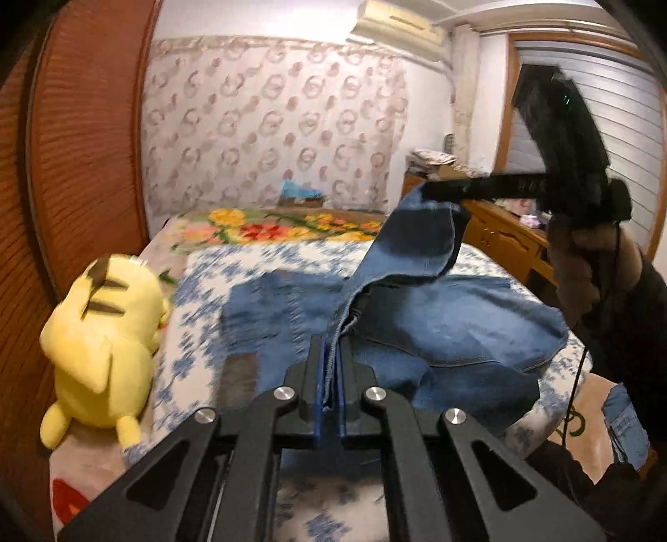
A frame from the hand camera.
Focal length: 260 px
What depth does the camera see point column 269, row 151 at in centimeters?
About 183 centimetres

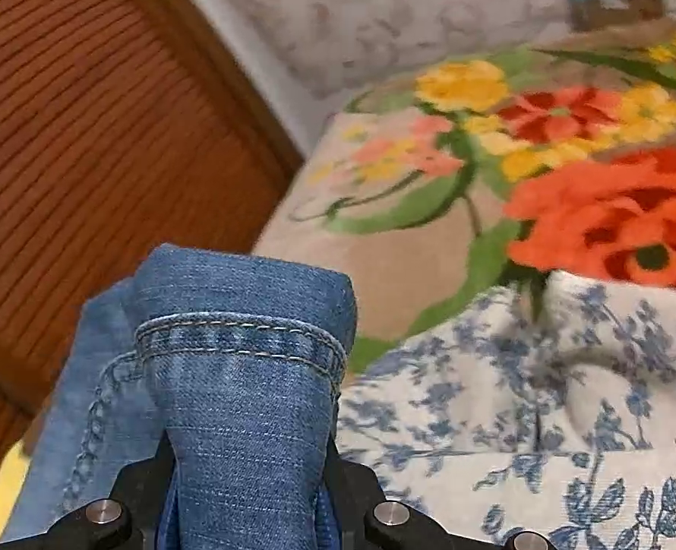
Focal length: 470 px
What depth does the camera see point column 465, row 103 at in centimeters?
About 87 centimetres

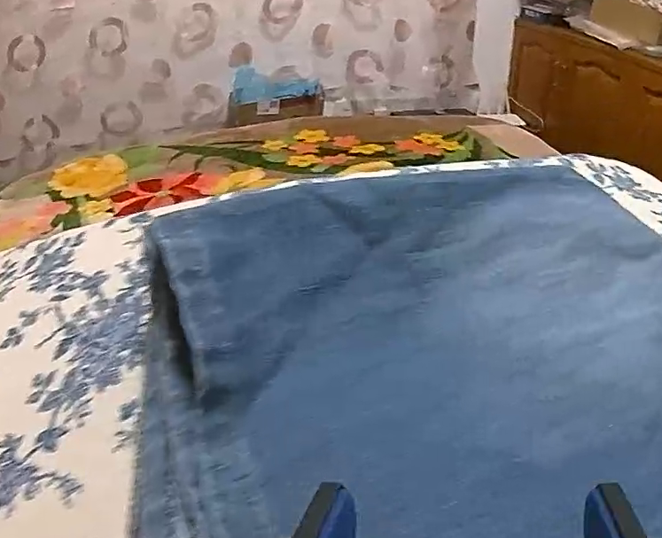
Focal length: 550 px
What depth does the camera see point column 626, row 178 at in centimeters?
About 43 centimetres

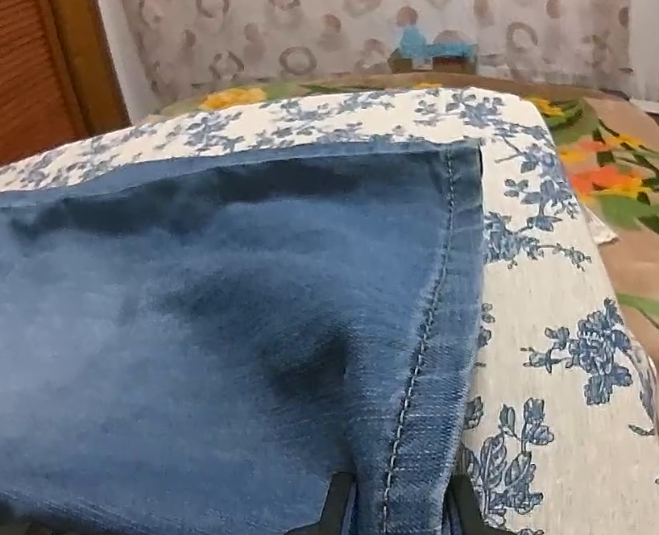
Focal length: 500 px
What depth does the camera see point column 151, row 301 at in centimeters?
About 22 centimetres

